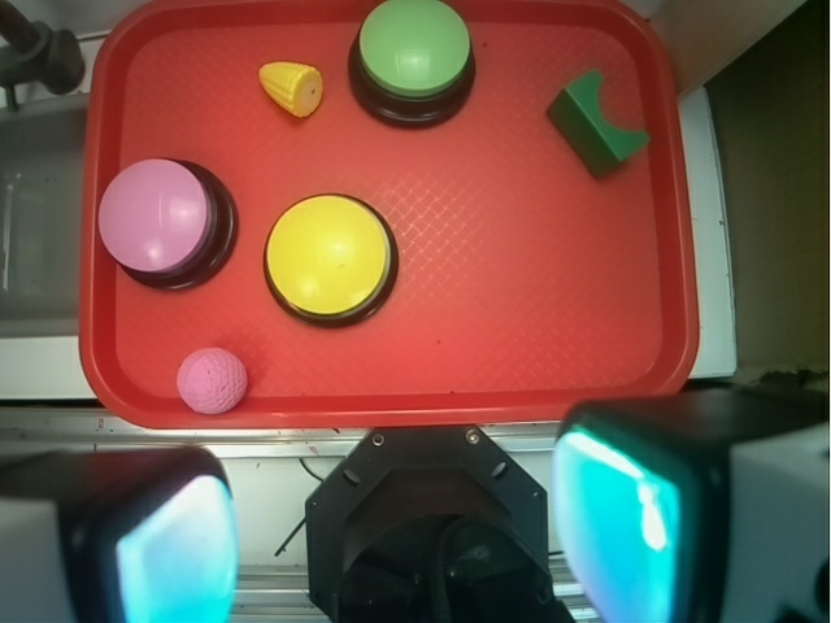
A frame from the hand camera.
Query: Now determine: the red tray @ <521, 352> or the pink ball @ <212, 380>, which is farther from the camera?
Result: That's the red tray.
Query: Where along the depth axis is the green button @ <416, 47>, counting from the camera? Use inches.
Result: Maybe 10.4 inches.
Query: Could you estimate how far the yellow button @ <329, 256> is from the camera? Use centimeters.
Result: Somewhere near 25.4 centimeters.
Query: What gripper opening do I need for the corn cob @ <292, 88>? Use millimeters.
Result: My estimate is 39 millimeters.
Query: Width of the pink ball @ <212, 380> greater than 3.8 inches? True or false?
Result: False
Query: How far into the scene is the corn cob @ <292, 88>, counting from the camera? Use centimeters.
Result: About 26.8 centimeters.
